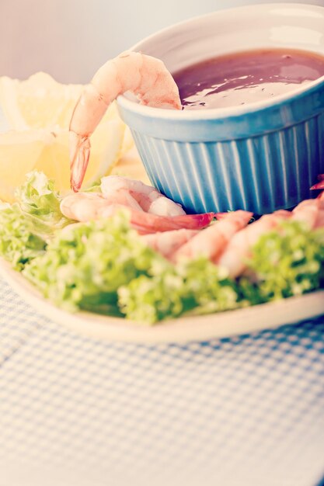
Operator: How wide is the shrimp tail at 78,159 where the fingers would close on it? (in cm)
Robot: 0.8cm
Operator: The lettuce leaf at 179,291 is how far from the camera?
A) 36.0cm B) 19.1cm
Robot: A)
Operator: What is the maximum extent of the shrimp tail at 78,159?
A) 3.5cm B) 7.1cm C) 2.4cm D) 5.0cm
Robot: C)
Operator: how far away is the shrimp tail at 78,159 from the camera in this shot
A) 45.1cm B) 69.6cm
Robot: A)
Operator: Estimate how far the shrimp tail at 78,159 lies from the shrimp at 137,217 in the physical scene.
A) 9.3cm B) 5.7cm
Robot: B)
